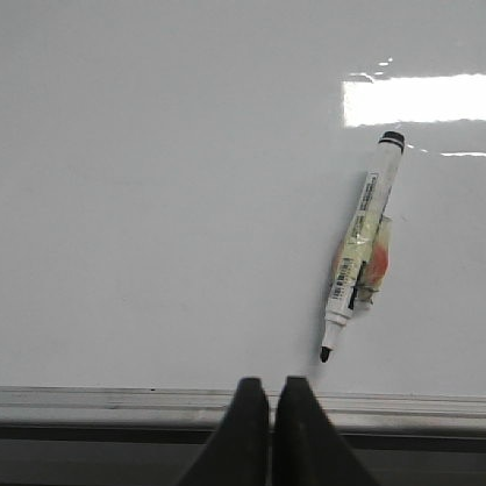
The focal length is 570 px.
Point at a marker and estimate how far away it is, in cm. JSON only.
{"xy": [366, 221], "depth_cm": 31.5}
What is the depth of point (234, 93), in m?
0.37
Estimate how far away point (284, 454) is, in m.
0.09
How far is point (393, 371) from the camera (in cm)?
31.7
